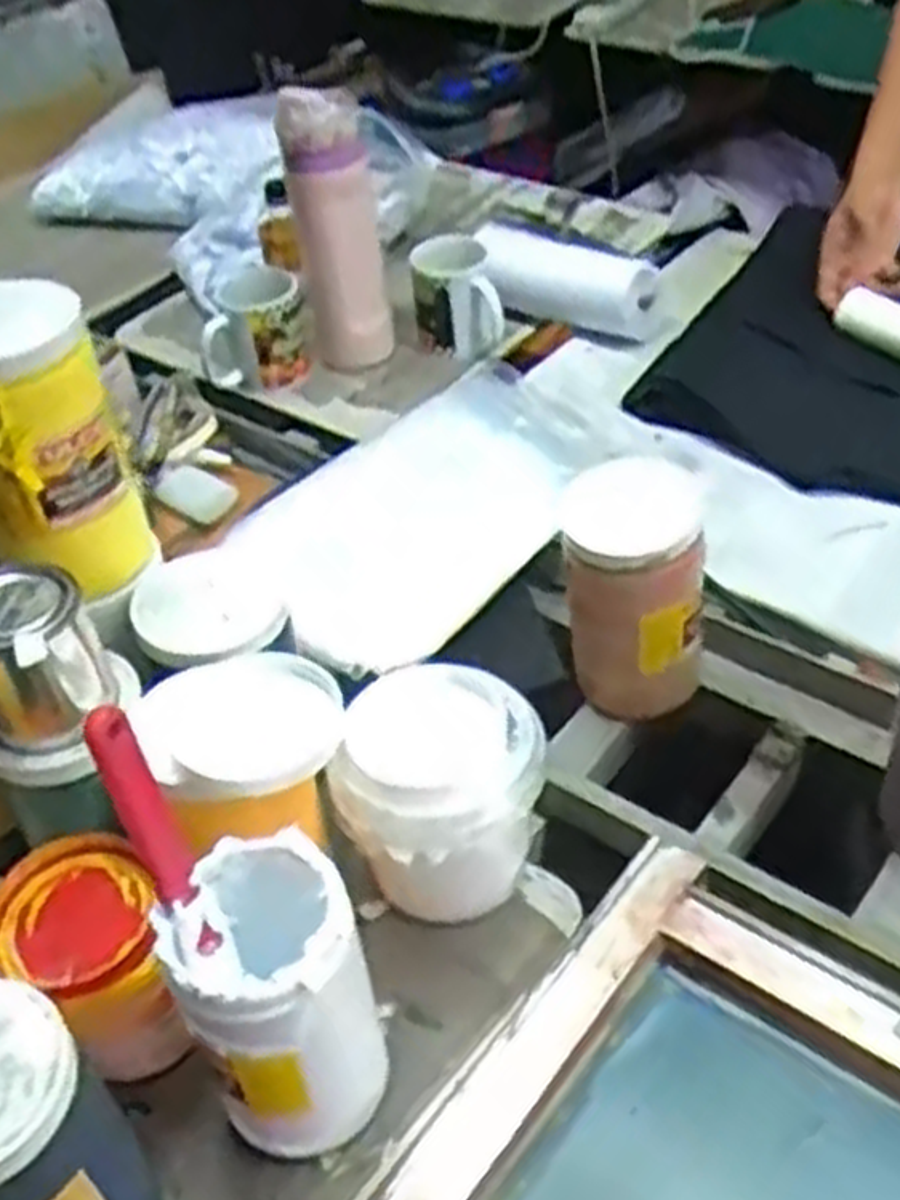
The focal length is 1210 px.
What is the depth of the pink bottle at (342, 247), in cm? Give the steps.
Edge pixels: (311, 88), (364, 370)
True size ≈ 28.0 cm
Size in the image = √((364 − 311)² + (370 − 88)²) = 287 px
Distance from the camera = focal length × true size / size in the image = 1210 × 28.0 / 287 = 118.0 cm
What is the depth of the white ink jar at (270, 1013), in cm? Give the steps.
Edge pixels: (219, 840), (339, 1145)
True size ≈ 17.1 cm
Size in the image = √((339 − 219)² + (1145 − 840)²) = 328 px
Distance from the camera = focal length × true size / size in the image = 1210 × 17.1 / 328 = 63.1 cm
